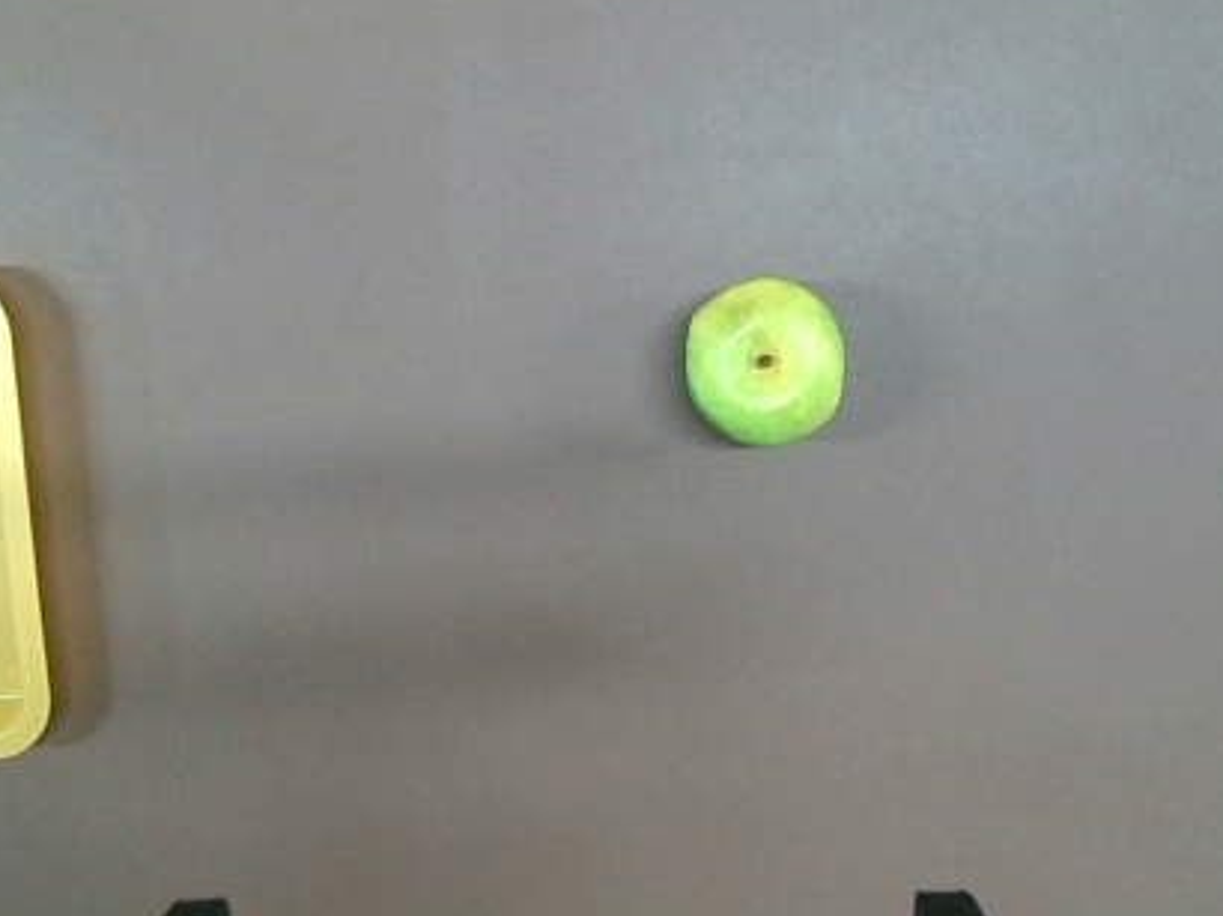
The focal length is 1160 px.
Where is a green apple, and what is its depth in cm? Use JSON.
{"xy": [768, 341], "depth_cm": 52.3}
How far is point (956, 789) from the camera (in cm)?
62.7
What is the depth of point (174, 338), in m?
0.604
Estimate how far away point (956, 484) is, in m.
0.595
